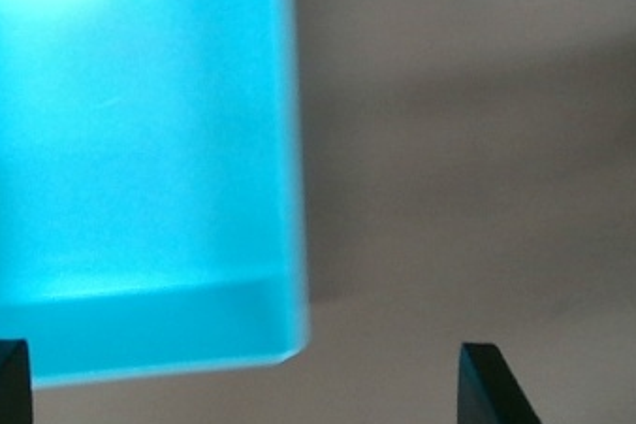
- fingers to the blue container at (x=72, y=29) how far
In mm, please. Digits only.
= 403
